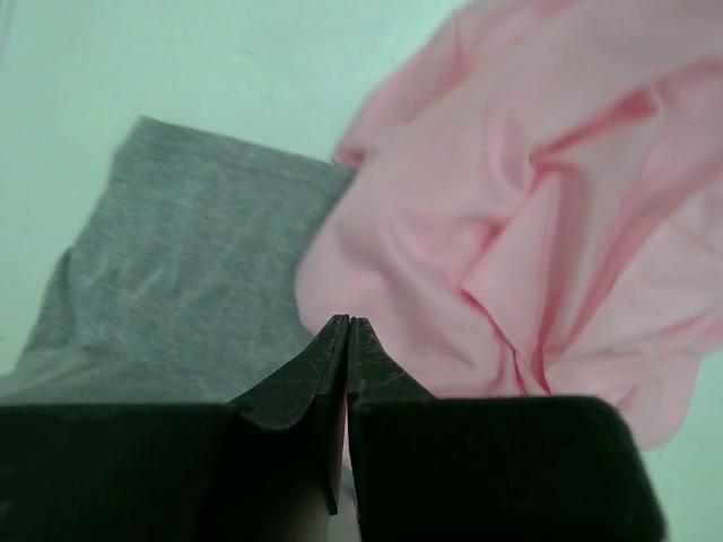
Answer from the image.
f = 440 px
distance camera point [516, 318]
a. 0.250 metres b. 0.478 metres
a.
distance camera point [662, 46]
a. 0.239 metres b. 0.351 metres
a.
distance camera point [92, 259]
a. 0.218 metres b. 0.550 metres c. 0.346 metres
c.
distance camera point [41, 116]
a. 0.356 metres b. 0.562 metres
a.
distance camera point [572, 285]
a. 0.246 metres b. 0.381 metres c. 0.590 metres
a.
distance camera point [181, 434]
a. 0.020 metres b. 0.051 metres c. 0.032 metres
c.
